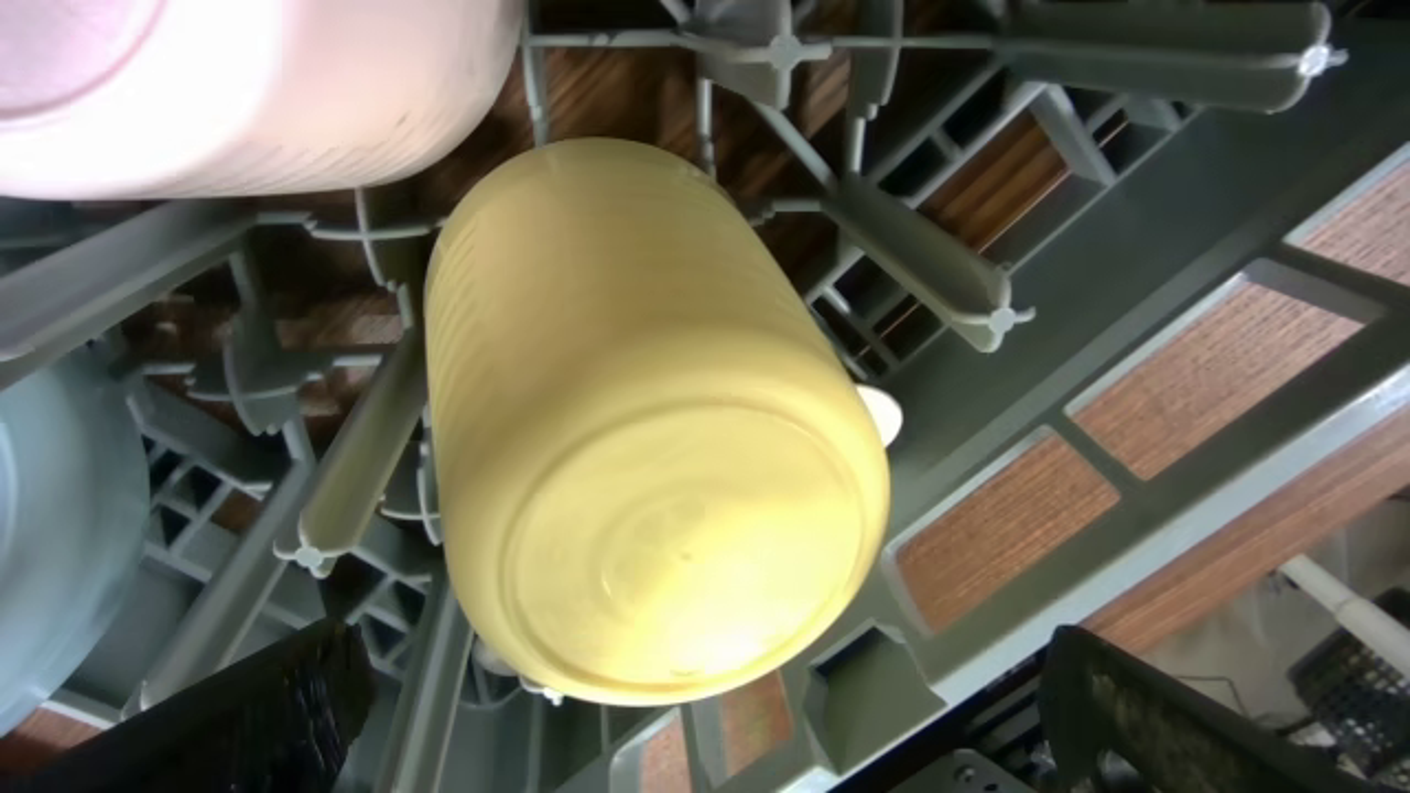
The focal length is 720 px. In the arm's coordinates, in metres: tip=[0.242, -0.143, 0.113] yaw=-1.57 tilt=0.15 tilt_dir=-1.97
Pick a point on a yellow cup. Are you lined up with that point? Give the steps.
Yellow cup: pixel (664, 474)
Spot straight below the gripper: (695, 651)
Error right in the image: about -0.003 m
Error up in the image: about 0.027 m
Image right, in the arm's axes = (cos(yaw), sin(yaw)) = (cos(-1.57), sin(-1.57)) = (0.001, -1.000)
Image up, in the arm's axes = (-sin(yaw), cos(yaw)) = (1.000, 0.001)
Move = error right * image right + error up * image up = -0.003 * (0.001, -1.000) + 0.027 * (1.000, 0.001) = (0.027, 0.003) m
New position = tip + move = (0.242, -0.143) + (0.027, 0.003) = (0.269, -0.140) m
Distance to move = sqrt(0.027^2 + 0.003^2) = 0.027 m
Lined up (within 0.02 m)? 0.027 >= 0.02, so no
